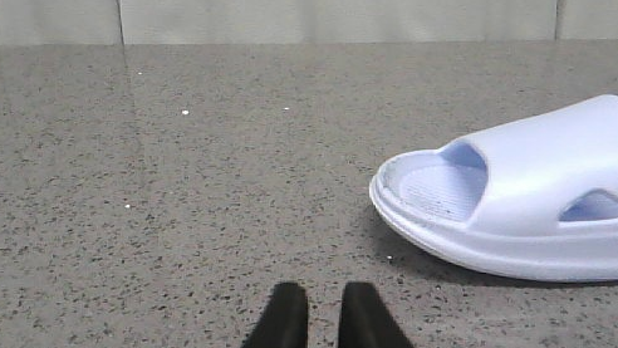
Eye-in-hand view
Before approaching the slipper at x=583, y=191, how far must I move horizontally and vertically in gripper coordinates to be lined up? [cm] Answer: 10.7 cm right, 3.3 cm down
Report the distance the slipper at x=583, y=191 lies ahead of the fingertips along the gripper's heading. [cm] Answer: 13.3 cm
